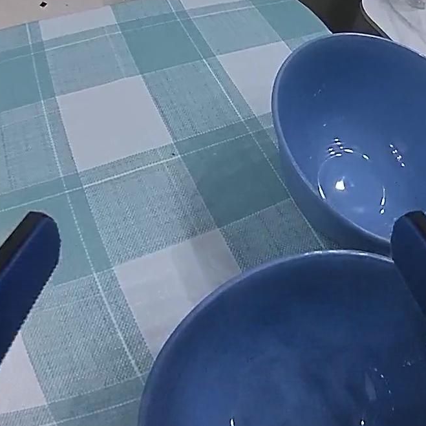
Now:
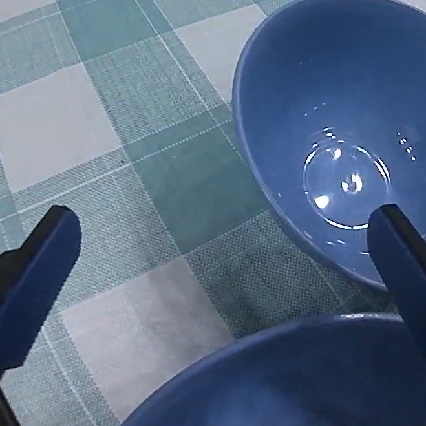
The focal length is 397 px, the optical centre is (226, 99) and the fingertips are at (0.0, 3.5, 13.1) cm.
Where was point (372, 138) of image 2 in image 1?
[373, 150]
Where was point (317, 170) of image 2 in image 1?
[329, 171]
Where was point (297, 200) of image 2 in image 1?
[315, 192]
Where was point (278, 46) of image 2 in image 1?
[305, 71]
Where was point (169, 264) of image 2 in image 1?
[207, 234]
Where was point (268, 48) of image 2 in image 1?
[298, 71]
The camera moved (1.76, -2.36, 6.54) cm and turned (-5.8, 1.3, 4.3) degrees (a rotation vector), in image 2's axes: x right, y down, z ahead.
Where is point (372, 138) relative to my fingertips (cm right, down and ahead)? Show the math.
Same point in image 1: (373, 150)
Lens distortion: small
With the camera's turn undone = (373, 150) rotated by (5.8, -1.3, -4.3) degrees = (364, 99)
Parallax in y = 99 - 138 = -39 px
Pixels from centre = 99 - 99 = 0 px
Depth = (focal length * move down - pixels from centre * move ahead) / parallax = (397 * (-2.36) - 0 * 6.54) / (-39) = (-936.92 - 0) / (-39) = -936.92 / (-39) = 24.0 cm
Right of the camera ≈ 9.3 cm
Down from the camera ≈ 2.5 cm
Offset = (right, down, depth) - fingertips = (9.3, 2.5, 24.0) - (0.0, 3.5, 13.1) = (9.3, -1.0, 10.9) cm
Between the fingers? no
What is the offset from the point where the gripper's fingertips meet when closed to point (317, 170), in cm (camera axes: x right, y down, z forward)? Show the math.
Same point in image 1: (329, 171)
Lens distortion: small
With the camera's turn undone = (329, 171) rotated by (5.8, -1.3, -4.3) degrees = (322, 122)
Parallax in y = 122 - 170 = -48 px
Pixels from centre = 122 - 99 = 23 px
Depth = (focal length * move down - pixels from centre * move ahead) / parallax = (397 * (-2.36) - 23 * 6.54) / (-48) = (-936.92 - 150.42) / (-48) = -1087.34 / (-48) = 22.7 cm
Right of the camera ≈ 5.4 cm
Down from the camera ≈ 4.2 cm
Offset = (right, down, depth) - fingertips = (5.4, 4.2, 22.7) - (0.0, 3.5, 13.1) = (5.4, 0.7, 9.6) cm
Between the fingers? no
